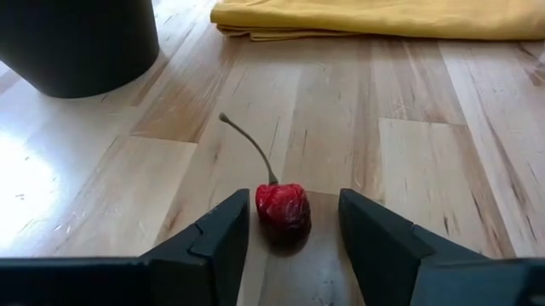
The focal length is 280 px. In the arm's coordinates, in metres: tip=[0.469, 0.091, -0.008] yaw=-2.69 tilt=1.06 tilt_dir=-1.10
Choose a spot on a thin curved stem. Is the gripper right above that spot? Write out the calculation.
Thin curved stem: at (272, 176)
Going straight down, the gripper lands at: (300, 203)
Gap right in the image: about -0.011 m
Gap up in the image: about 0.016 m
Image right, in the arm's axes = (cos(yaw), sin(yaw)) = (cos(-2.69), sin(-2.69)) = (-0.900, -0.436)
Image up, in the arm's axes = (-sin(yaw), cos(yaw)) = (0.436, -0.900)
Move = gap right * image right + gap up * image up = -0.011 * (-0.900, -0.436) + 0.016 * (0.436, -0.900) = (0.017, -0.010) m
New position = tip + move = (0.469, 0.091) + (0.017, -0.010) = (0.486, 0.081) m
Distance to move = sqrt(0.017^2 + (-0.010)^2) = 0.01972 m
Lined up (within 0.02 m)? 0.01972 < 0.02, so yes
